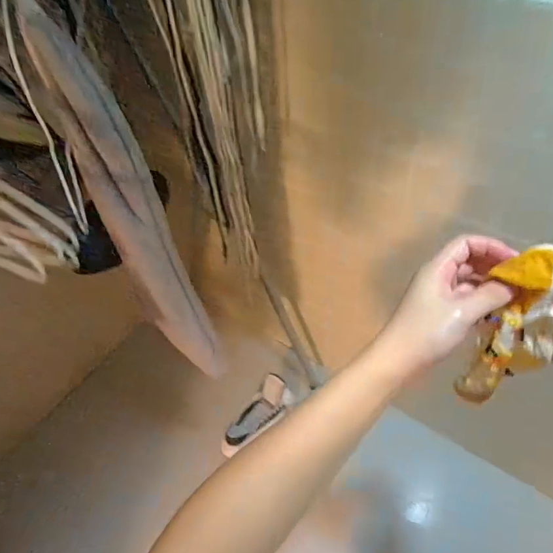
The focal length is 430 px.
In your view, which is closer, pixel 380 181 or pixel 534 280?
pixel 534 280

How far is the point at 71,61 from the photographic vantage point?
0.438 meters

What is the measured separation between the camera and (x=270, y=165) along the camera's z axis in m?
0.930

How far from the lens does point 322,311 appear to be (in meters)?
1.255

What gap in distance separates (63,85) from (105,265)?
18.00 inches

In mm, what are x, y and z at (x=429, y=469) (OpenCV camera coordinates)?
(421, 531, 1116)

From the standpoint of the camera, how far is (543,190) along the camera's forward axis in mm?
620

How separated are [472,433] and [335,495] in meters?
0.418

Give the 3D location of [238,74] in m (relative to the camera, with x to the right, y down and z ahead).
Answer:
(-0.056, -0.295, 0.682)

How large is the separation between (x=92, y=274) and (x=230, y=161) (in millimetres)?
341

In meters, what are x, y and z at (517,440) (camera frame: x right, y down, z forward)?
(0.622, 0.425, 1.055)

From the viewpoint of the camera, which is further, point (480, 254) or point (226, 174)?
point (226, 174)

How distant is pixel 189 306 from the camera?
0.681m

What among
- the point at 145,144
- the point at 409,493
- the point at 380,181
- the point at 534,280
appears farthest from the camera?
the point at 409,493

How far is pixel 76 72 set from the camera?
44.2 centimetres

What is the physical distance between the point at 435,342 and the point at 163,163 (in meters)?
0.871

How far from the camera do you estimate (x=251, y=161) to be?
2.654ft

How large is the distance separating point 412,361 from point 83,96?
0.404 metres

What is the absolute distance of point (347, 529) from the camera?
112.2cm

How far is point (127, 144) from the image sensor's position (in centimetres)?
50.0

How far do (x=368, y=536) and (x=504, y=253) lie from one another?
106.3 cm

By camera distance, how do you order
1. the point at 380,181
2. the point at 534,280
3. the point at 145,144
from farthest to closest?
the point at 145,144 → the point at 380,181 → the point at 534,280

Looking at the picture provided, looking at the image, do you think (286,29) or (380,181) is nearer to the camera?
(286,29)
